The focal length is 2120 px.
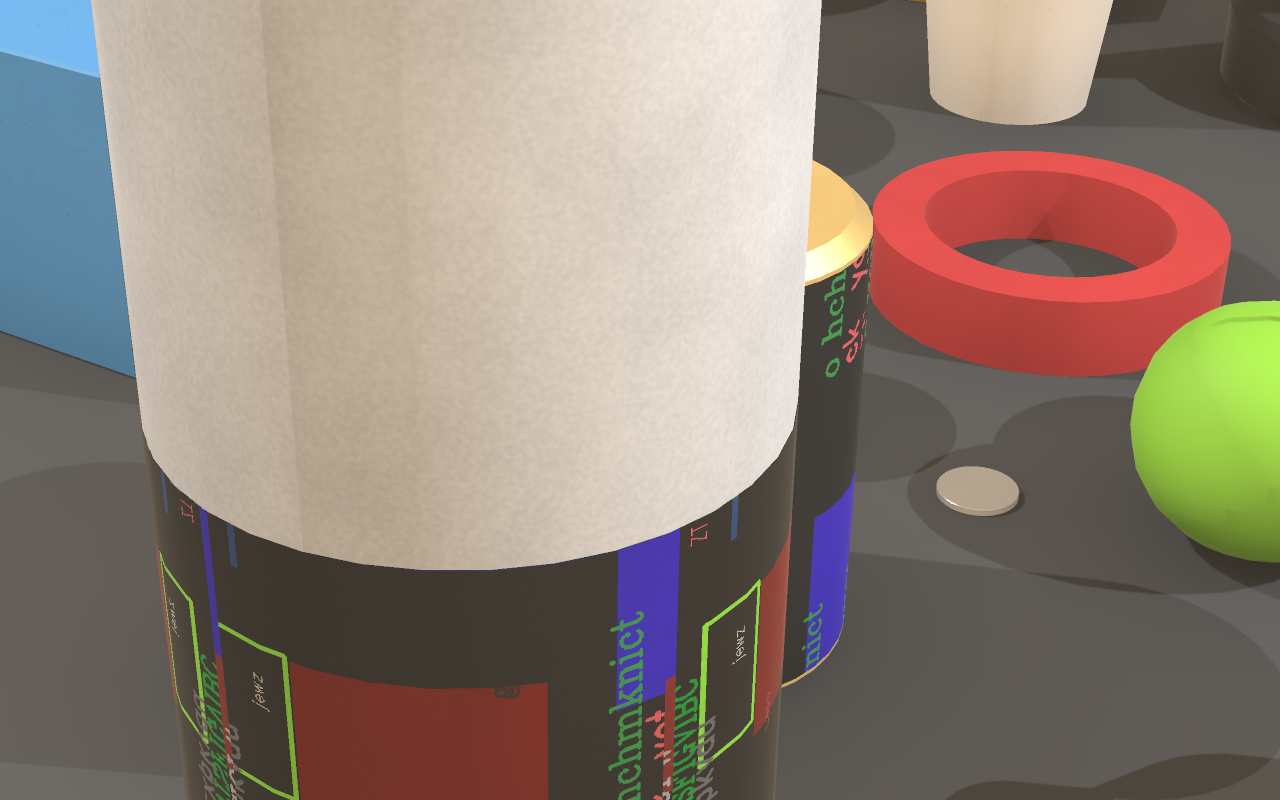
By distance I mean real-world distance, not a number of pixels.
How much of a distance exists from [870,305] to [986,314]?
0.05m

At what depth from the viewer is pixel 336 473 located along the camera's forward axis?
245 millimetres

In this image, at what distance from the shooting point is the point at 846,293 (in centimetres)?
43.6

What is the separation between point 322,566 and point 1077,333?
15.28 inches

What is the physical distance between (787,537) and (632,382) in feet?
0.17

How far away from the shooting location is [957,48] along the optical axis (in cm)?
76.6

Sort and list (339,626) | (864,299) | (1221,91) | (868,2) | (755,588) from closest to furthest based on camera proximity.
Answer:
(339,626), (755,588), (864,299), (1221,91), (868,2)

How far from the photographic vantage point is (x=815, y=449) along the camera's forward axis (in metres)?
0.45

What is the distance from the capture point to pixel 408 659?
0.841 feet

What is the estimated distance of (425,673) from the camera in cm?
25.7

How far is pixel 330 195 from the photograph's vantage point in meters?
0.23

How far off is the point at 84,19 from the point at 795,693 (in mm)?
279

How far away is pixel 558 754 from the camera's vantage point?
0.871 feet

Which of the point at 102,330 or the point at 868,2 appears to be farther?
the point at 868,2

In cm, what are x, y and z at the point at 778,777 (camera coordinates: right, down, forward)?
(3.0, 8.1, 45.6)

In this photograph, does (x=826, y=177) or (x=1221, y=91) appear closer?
(x=826, y=177)

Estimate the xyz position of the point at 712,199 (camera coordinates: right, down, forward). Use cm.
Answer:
(0.8, -2.3, 23.9)

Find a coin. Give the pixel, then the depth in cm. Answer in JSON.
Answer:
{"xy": [977, 491], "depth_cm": 55.2}
